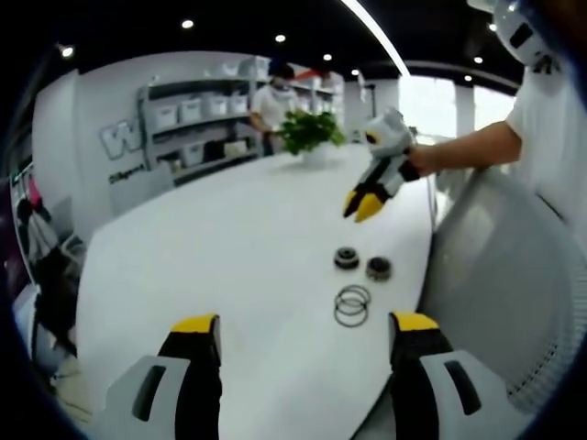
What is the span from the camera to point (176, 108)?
1.507m

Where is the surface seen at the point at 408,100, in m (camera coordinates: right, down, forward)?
(2.685, -3.079, 3.534)

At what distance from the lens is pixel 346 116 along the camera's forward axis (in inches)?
176.38

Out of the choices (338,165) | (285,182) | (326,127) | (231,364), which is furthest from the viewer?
(338,165)

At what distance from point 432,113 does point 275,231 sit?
5067 mm

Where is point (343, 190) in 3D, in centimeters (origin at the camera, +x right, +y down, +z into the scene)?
(14.5, -11.6, 63.0)

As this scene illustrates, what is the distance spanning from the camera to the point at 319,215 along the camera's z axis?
1.574ft

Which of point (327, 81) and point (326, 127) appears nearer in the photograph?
point (326, 127)

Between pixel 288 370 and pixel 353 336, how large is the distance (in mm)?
85

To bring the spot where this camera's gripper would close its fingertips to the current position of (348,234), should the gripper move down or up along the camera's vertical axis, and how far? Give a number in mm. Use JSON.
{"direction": "up", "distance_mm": 40}

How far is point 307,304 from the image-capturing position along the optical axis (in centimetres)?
25.1

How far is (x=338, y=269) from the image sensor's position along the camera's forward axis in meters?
0.306

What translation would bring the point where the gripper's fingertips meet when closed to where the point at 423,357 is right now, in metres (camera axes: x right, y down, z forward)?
(0.048, -0.003, -0.061)

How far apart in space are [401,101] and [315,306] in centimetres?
531.2

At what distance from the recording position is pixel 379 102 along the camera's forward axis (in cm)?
404.4

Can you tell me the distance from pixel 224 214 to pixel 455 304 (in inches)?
22.87

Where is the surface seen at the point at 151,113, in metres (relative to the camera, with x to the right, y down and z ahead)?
(-1.530, -1.158, 1.327)

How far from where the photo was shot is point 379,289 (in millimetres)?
258

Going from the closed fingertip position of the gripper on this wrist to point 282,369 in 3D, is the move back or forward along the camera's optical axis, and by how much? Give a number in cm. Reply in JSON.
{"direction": "forward", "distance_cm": 5.3}

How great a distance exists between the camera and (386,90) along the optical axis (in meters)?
3.769

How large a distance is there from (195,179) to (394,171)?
2.655 m

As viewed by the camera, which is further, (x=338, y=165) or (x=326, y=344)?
(x=338, y=165)

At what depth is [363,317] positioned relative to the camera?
0.220 metres

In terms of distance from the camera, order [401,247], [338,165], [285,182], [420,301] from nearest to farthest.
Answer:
[420,301], [401,247], [285,182], [338,165]

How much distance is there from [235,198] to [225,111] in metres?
1.975

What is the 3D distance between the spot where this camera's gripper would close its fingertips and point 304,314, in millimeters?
134

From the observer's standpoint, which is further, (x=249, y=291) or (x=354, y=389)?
(x=249, y=291)
